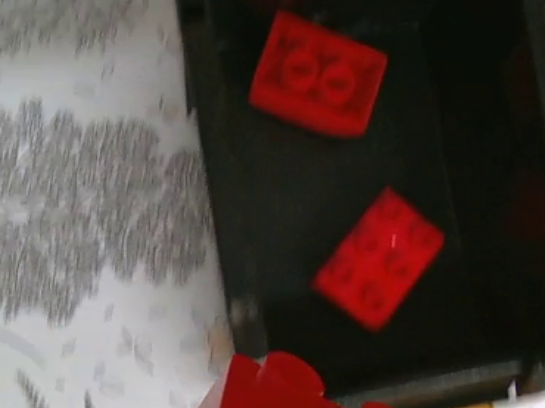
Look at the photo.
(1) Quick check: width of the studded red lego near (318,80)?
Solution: Roughly 48 mm
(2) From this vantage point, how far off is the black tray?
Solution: Roughly 234 mm
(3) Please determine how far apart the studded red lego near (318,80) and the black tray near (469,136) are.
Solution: Roughly 65 mm
